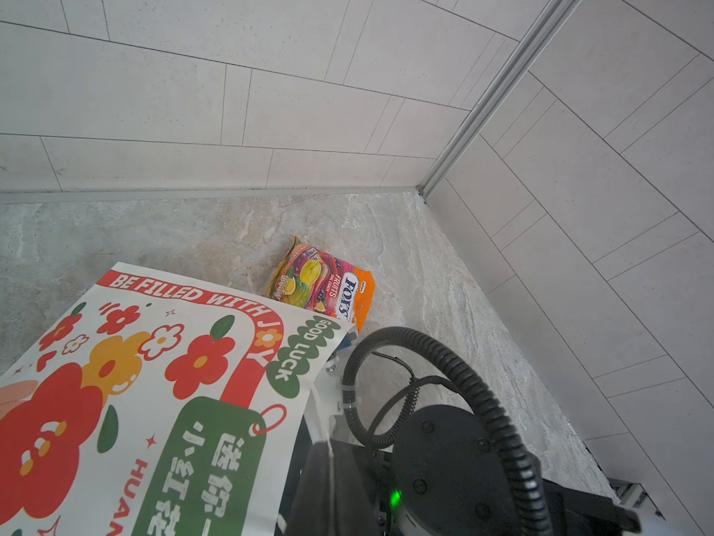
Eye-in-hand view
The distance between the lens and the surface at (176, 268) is 41.7 centimetres.
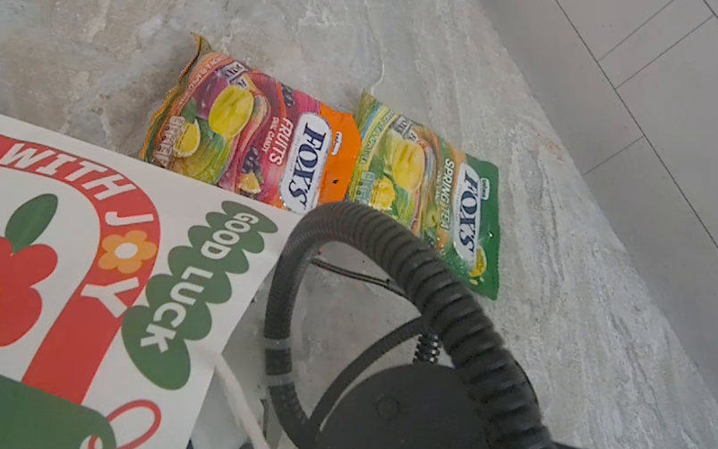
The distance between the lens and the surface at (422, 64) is 65.2 centimetres.
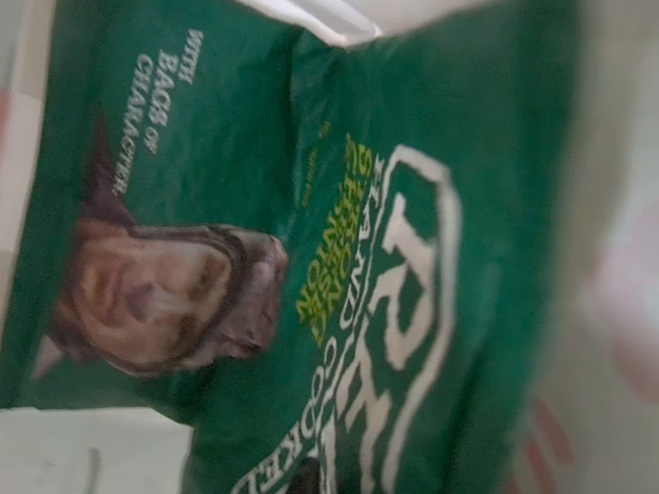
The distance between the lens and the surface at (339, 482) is 8.2 centimetres.
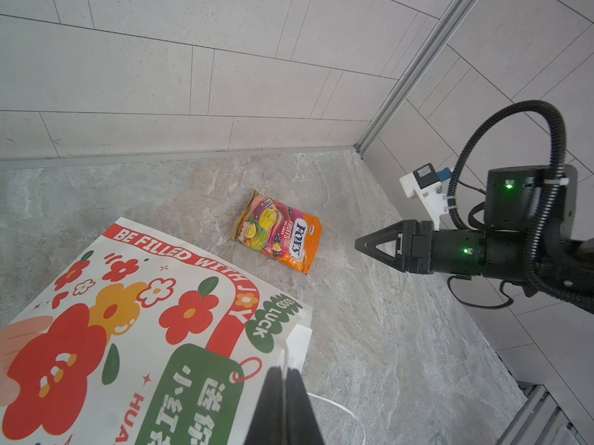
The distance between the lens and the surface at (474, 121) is 60.7 centimetres.
